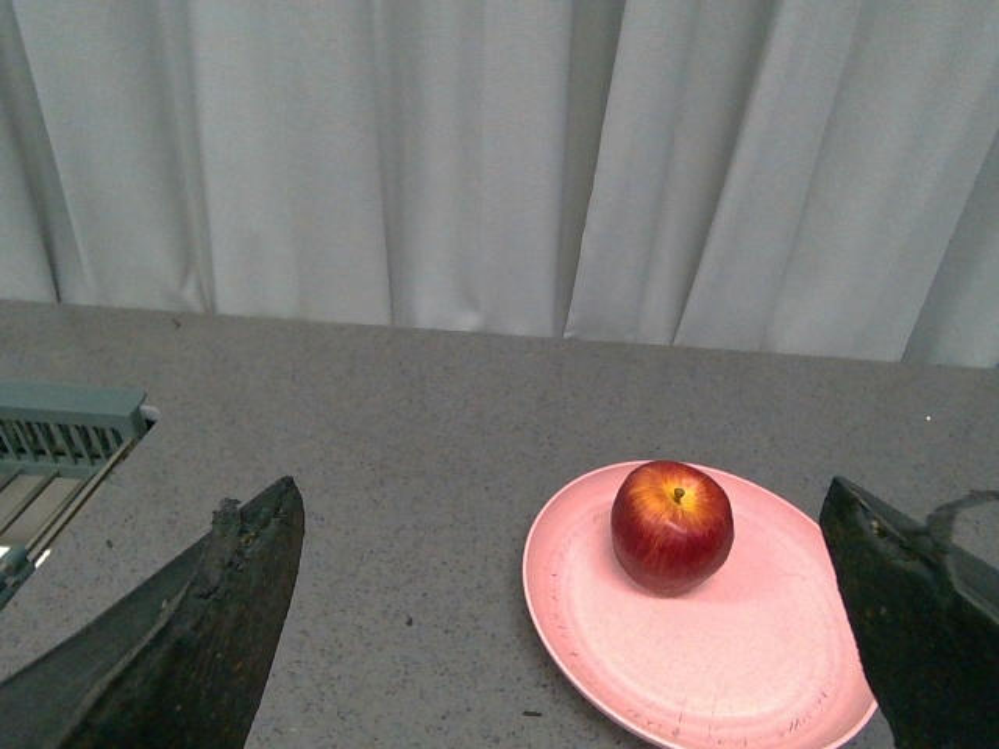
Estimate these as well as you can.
Identify the apple and give its position relative to the camera as x, y, z in m, using the axes x forward, y left, z up.
(0.385, -0.107, -0.081)

